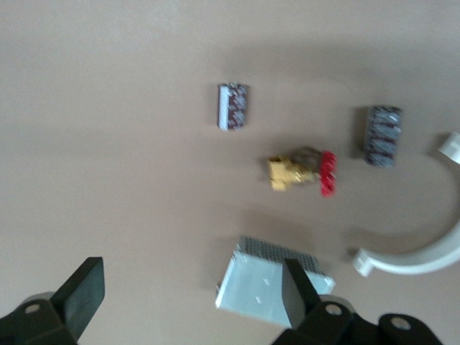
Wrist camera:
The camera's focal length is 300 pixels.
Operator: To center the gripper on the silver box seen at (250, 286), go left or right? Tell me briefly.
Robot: Confirmed: right.
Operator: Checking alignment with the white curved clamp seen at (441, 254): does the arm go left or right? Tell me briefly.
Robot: Confirmed: right.
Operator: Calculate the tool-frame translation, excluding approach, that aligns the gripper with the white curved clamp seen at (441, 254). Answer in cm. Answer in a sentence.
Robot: Go 29 cm right and 7 cm down.
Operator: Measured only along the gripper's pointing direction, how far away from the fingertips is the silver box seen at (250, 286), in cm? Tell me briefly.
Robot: Something like 22 cm.
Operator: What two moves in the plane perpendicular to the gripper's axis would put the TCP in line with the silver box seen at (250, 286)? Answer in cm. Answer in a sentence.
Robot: Shift 6 cm right and 12 cm down.
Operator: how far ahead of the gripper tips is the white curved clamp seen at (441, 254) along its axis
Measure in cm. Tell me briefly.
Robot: 20 cm forward.
